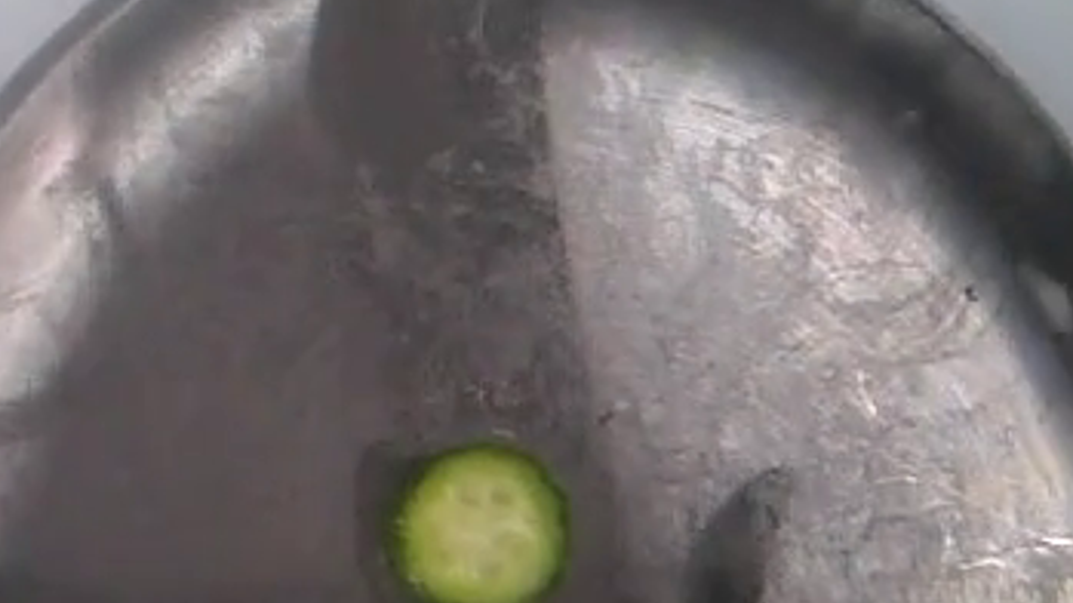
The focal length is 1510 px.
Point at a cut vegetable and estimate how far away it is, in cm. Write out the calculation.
Location: (481, 518)
Edge pixels: (395, 532), (567, 532)
Size in the image = 567 - 395 = 172 px
Physical size ≈ 2.3 cm
Depth = focal length · physical size / size in the image = 1510 · 2.3 / 172 = 20.2 cm
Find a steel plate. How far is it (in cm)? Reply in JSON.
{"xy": [554, 149], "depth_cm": 23.1}
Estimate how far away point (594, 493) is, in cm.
22.1
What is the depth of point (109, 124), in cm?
20.0
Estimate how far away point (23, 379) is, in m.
0.188
